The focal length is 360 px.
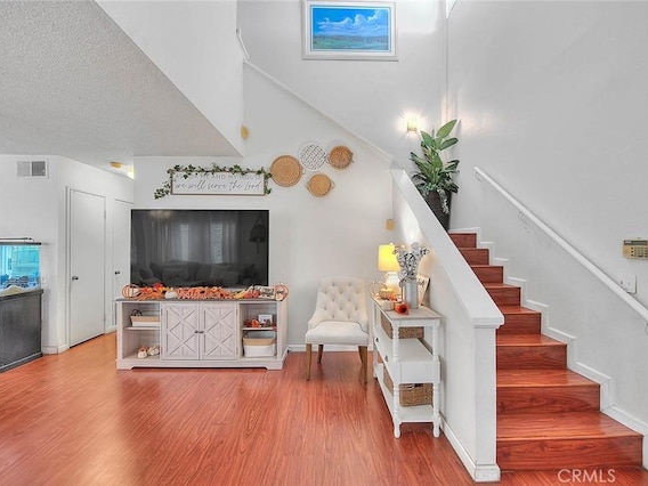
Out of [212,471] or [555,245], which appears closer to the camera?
[212,471]

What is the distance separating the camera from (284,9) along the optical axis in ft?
17.1

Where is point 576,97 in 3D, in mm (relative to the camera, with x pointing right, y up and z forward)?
(1878, 1080, 2626)

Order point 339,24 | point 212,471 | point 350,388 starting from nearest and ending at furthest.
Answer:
point 212,471, point 350,388, point 339,24

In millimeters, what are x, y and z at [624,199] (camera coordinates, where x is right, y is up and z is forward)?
(1896, 277, 2221)

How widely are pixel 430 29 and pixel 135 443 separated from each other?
5.90 metres

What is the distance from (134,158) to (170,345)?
7.69 feet

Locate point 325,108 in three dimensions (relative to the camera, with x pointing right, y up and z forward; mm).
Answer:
(29, 1912, 5150)

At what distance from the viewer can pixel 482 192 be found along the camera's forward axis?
13.2ft

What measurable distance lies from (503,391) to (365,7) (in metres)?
5.24

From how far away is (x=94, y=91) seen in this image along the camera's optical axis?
102 inches

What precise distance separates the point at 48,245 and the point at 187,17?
11.2ft

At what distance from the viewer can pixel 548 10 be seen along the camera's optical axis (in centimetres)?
294

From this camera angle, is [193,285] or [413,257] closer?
[413,257]

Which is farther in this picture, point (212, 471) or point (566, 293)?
point (566, 293)

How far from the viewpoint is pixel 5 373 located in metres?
3.91

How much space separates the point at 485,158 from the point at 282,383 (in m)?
3.26

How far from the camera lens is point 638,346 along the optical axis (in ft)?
6.91

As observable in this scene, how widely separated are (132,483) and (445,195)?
4.13m

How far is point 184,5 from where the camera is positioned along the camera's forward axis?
2.70 metres

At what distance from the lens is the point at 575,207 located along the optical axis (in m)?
2.65

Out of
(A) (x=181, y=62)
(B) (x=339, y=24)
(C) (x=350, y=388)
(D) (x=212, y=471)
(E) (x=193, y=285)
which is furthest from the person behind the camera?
(B) (x=339, y=24)

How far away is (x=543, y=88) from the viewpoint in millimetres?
3019
